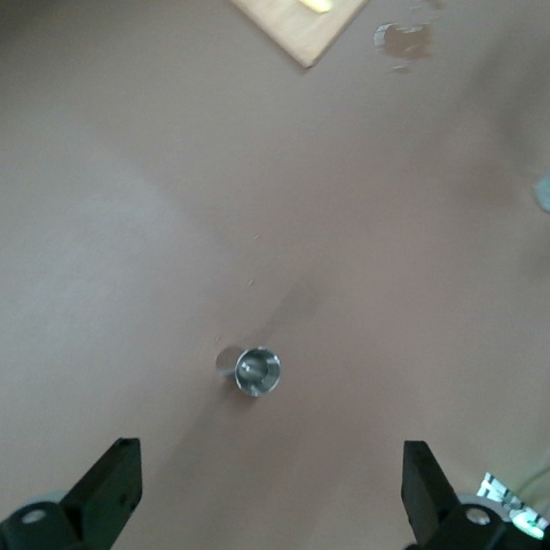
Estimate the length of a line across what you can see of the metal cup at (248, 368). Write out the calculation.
True span ≈ 4.6 cm
Endpoints: (247, 394), (249, 349)
Span in pixels = sqrt((249 - 247)^2 + (394 - 349)^2) = 45 px
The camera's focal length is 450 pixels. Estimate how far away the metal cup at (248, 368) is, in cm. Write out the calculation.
Distance = focal length * true span / span in pixels = 450 * 4.6 / 45 = 46.0 cm
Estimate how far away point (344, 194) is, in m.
0.64
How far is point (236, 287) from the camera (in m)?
0.57
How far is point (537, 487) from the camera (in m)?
0.72
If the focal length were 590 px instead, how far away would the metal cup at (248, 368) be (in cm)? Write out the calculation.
Distance = focal length * true span / span in pixels = 590 * 4.6 / 45 = 60.3 cm
